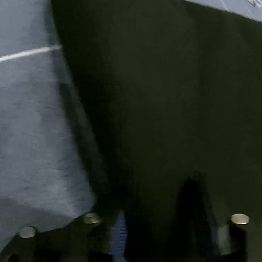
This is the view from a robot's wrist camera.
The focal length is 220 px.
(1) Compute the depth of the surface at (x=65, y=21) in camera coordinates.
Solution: 128 mm
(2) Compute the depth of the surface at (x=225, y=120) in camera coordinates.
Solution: 164 mm
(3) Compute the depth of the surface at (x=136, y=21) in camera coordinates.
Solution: 146 mm
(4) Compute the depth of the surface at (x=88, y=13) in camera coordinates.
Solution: 127 mm
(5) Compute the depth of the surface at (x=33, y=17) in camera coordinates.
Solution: 127 mm
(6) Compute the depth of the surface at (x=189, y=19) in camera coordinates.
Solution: 178 mm
